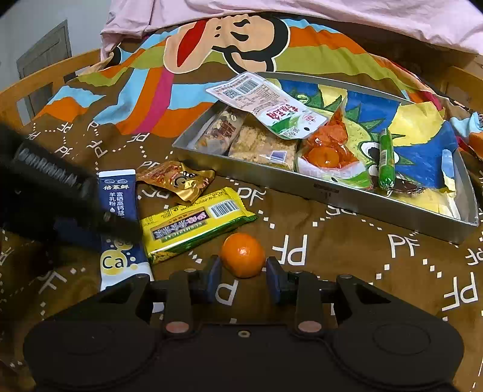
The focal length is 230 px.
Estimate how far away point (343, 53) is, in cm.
35.2
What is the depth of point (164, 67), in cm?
39.0
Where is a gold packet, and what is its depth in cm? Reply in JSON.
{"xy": [178, 180], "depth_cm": 22.9}
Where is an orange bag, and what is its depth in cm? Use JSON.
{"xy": [326, 150], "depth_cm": 22.6}
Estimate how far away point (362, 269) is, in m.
0.151
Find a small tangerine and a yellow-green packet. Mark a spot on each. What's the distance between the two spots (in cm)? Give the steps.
Small tangerine: pixel (243, 255), depth ~ 14.3 cm
Yellow-green packet: pixel (196, 223), depth ~ 19.1 cm
Difference in the image plane ~ 4.4 cm
Depth difference = 19.1 - 14.3 = 4.8 cm
Distance = sqrt(difference in the image plane**2 + depth difference**2) = sqrt(4.4**2 + 4.8**2) = 6.5 cm
